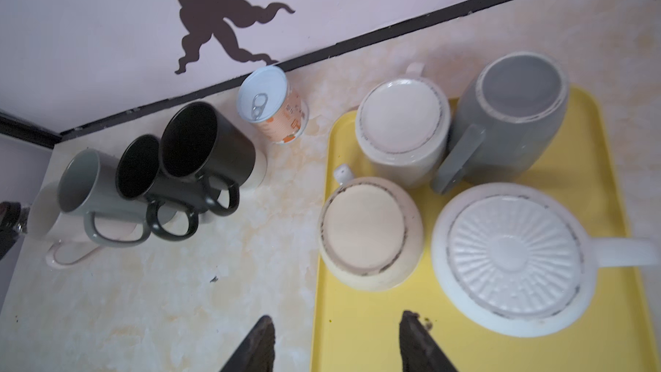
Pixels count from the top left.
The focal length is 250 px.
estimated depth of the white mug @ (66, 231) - 33.7 cm.
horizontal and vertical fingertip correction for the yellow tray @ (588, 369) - Right: 19.9 cm, then down: 11.9 cm.
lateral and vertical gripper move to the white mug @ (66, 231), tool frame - Left: 36.6 cm, then down: 11.7 cm.
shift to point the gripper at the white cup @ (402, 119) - Right: 6.1 cm, then up: 3.9 cm.
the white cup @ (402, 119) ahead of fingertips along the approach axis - 15.1 cm.
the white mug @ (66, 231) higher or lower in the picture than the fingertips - Higher.
